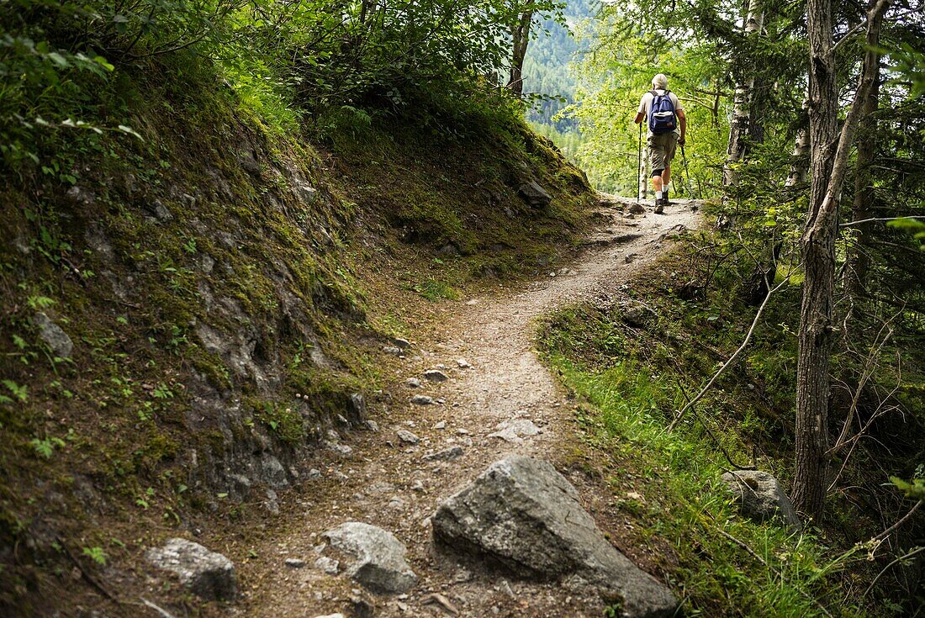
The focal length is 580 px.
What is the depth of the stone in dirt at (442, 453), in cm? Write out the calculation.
Edge pixels: (422, 458), (463, 450)
True size ≈ 35.3 cm
Apparent size = √((463 - 422)² + (458 - 450)²) = 42 px
Depth = focal length · true size / apparent size = 580 · 35.3 / 42 = 487.5 cm
